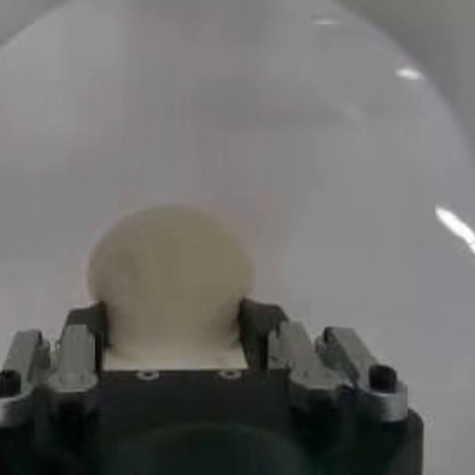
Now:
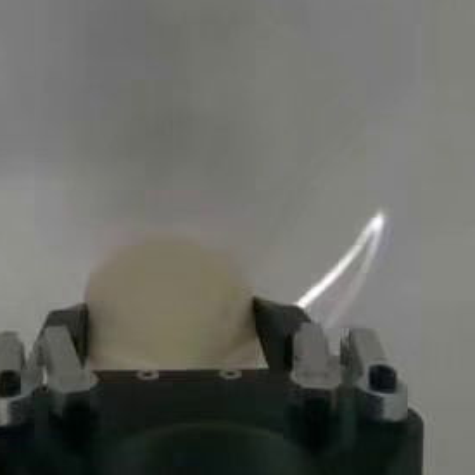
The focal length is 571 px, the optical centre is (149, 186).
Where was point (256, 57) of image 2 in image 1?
[362, 273]
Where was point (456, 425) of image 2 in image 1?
out of view
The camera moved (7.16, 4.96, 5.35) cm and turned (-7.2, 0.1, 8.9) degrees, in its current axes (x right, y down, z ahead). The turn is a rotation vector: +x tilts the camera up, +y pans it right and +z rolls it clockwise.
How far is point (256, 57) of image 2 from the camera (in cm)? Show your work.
Same point in image 1: (362, 273)
Lens distortion: small
Without the rotation = (362, 273) rotated by (7.2, -0.1, -8.9) degrees = (365, 167)
Shift in y = 167 - 57 = 110 px
Pixels from centre = 167 - 186 = -19 px
Depth = (focal length · move down - pixels from centre · move ahead) / shift = (571 · 4.96 - (-19) · 5.35) / 110 = (2832.16 - (-101.65)) / 110 = 2933.81 / 110 = 26.7 cm
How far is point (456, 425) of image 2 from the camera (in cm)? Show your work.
Same point in image 1: out of view, so can't triangulate
Depth ≈ 31.5 cm
